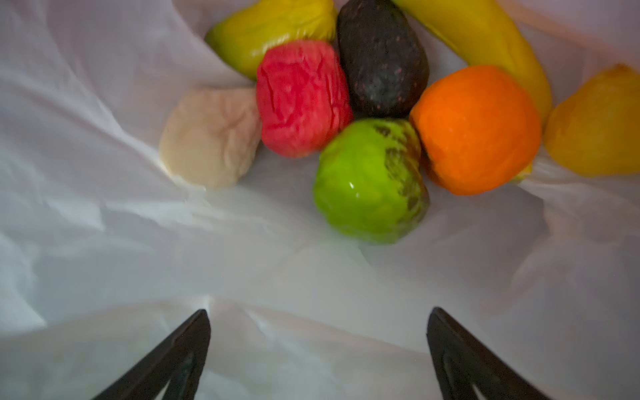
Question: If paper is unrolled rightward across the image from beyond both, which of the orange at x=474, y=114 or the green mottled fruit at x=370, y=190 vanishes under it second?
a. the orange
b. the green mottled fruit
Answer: a

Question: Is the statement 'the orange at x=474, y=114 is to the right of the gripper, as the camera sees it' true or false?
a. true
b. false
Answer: a

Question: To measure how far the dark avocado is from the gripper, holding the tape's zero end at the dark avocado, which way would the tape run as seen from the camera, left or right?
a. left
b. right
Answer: a

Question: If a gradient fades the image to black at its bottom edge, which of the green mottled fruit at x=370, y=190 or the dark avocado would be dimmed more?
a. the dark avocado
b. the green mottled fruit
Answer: b

